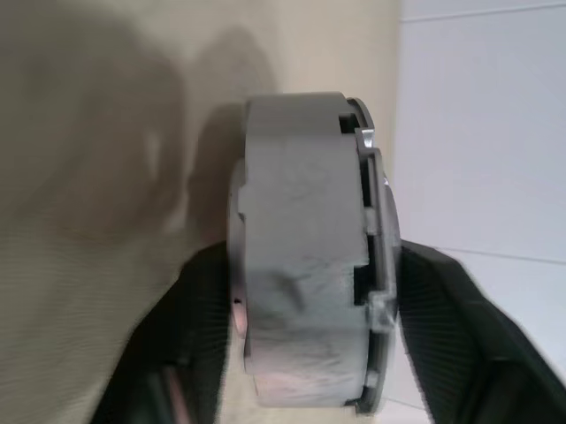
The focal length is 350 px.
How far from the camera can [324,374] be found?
3.40 inches

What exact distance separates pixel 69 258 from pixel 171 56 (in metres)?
0.060

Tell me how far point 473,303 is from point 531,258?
2.552ft

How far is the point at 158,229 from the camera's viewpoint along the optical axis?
0.320 ft

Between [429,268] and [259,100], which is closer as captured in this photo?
[429,268]

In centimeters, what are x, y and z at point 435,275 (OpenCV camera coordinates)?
(3.2, 1.3, 7.4)

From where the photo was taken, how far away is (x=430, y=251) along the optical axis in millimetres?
84

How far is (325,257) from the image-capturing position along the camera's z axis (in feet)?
0.262

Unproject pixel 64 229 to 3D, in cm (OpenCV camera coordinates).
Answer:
(-4.6, 0.3, 7.4)

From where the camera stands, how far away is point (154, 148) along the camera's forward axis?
0.094 meters

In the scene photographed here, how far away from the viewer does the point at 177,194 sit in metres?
0.104

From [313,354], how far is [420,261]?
3.3 centimetres

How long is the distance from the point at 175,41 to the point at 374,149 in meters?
0.064

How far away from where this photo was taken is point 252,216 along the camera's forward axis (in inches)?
3.15

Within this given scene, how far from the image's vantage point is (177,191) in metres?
0.104

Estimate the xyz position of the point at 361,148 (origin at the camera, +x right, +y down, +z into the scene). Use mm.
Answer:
(20, -17, 89)

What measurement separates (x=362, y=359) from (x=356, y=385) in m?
0.011

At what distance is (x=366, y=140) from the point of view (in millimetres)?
91

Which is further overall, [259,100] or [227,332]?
[259,100]

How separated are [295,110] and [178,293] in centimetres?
5.9
